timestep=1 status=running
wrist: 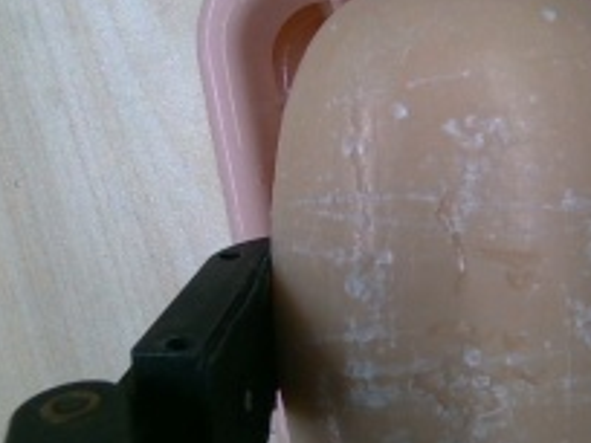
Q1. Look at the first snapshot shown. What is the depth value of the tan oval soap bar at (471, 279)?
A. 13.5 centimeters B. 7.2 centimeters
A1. B.

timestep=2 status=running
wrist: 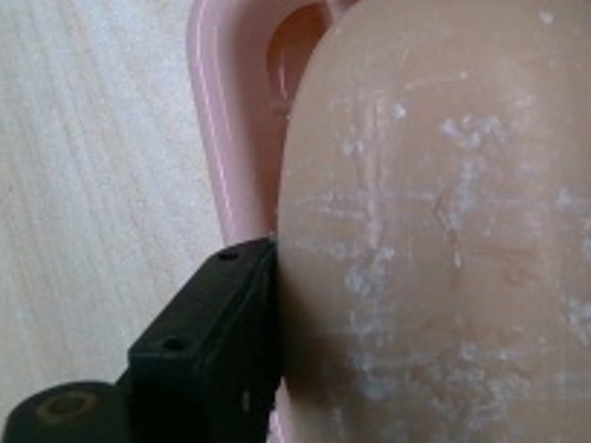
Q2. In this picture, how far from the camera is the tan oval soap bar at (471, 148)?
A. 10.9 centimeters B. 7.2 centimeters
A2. B.

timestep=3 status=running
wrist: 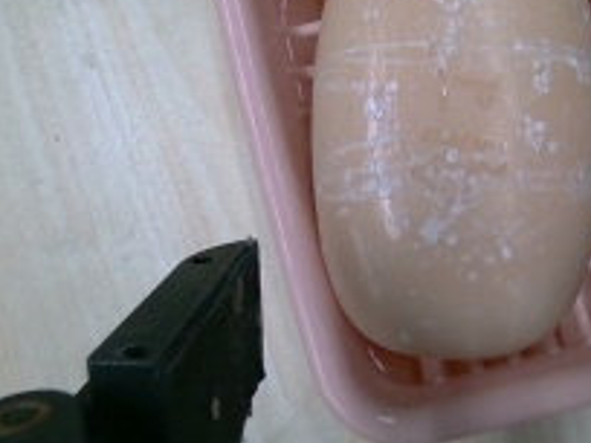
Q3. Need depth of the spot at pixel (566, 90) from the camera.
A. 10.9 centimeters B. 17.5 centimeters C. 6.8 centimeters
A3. A.

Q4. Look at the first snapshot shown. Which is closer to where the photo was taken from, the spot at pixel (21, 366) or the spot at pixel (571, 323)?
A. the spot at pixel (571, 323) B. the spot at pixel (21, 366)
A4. A.

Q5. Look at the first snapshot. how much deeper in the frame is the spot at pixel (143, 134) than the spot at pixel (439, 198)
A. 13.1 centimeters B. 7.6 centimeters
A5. B.

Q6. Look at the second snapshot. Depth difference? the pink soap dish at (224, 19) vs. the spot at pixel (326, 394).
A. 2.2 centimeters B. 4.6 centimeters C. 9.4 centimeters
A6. A.

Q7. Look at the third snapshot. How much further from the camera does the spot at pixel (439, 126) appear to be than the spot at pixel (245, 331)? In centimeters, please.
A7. 2.2 centimeters

